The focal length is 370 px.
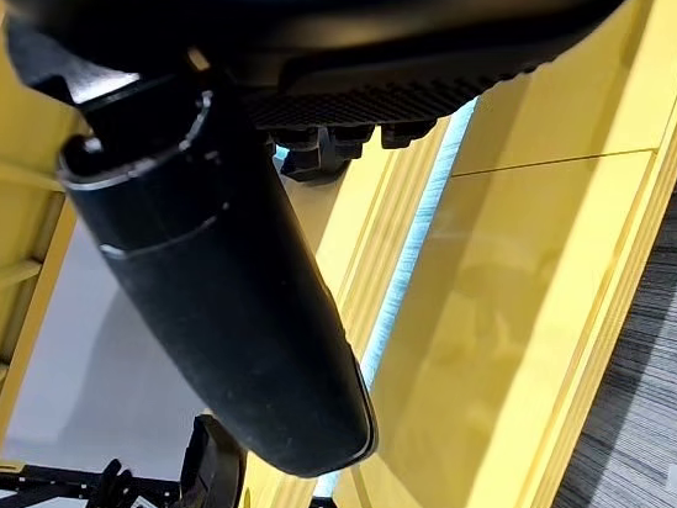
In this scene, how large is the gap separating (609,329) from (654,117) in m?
0.26

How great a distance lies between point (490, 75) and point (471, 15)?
0.047 feet

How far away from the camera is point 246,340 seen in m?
0.06

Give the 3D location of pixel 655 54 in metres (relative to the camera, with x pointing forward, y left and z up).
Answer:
(0.490, -0.391, 0.246)

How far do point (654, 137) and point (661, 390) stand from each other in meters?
0.40

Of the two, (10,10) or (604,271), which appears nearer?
(10,10)

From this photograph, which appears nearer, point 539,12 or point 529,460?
point 539,12

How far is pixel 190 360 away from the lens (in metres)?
0.06

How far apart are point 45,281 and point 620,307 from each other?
87.6 centimetres

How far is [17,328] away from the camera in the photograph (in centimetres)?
63.8

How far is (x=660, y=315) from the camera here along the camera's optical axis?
2.096 ft

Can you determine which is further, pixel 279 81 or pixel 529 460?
pixel 529 460

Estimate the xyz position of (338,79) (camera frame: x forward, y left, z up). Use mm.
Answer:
(55, 0, 25)

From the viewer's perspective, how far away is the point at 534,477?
0.45 meters

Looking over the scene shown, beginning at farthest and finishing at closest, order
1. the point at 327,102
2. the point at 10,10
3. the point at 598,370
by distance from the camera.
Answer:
1. the point at 598,370
2. the point at 327,102
3. the point at 10,10

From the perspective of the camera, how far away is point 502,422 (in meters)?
0.50

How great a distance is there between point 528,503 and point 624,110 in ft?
1.63

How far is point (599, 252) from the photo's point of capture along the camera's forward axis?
1.533 feet

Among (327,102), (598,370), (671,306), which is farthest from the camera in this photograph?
(671,306)

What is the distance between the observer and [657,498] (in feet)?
1.84

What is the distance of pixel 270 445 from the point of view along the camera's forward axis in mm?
73

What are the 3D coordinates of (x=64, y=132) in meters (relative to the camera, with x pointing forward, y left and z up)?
(0.588, 0.446, 0.198)

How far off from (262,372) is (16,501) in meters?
0.95
